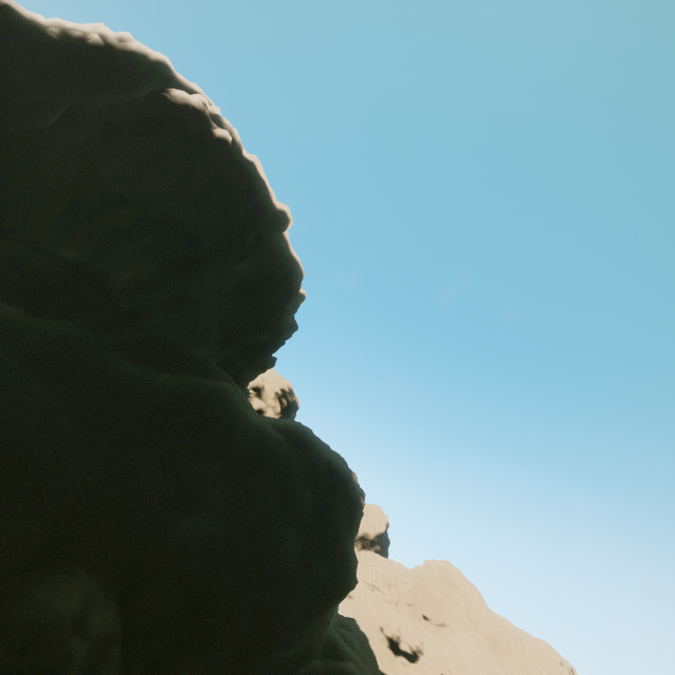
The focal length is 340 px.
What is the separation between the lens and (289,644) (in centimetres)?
1938

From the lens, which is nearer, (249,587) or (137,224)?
(249,587)

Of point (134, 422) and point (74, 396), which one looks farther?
point (134, 422)

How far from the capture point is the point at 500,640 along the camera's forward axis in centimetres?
5828

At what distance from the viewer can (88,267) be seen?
24234 mm

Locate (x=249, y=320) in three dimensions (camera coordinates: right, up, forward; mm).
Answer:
(-9394, 1856, 36000)

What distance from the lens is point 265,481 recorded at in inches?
918

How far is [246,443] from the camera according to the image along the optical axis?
25.7 meters

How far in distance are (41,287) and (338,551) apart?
26.0 m

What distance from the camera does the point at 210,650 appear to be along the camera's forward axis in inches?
637

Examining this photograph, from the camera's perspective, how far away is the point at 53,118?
21281mm

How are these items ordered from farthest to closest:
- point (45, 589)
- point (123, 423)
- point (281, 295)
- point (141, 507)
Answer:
point (281, 295) → point (123, 423) → point (141, 507) → point (45, 589)

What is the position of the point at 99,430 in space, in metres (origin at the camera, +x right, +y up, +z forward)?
(-13.49, -5.29, 19.14)

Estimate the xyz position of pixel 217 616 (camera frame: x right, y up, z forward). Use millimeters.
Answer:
(-5902, -13755, 16641)

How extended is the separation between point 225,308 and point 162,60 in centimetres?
1955

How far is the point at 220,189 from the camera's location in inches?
1054

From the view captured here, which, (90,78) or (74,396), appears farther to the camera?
(90,78)

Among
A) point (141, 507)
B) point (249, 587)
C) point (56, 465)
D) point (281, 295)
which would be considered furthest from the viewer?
point (281, 295)

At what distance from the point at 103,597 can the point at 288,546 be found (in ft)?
30.5

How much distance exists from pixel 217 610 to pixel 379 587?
63.4 metres

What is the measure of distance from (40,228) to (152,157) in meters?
8.91

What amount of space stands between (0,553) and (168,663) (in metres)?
8.46

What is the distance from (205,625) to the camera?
16.1 m
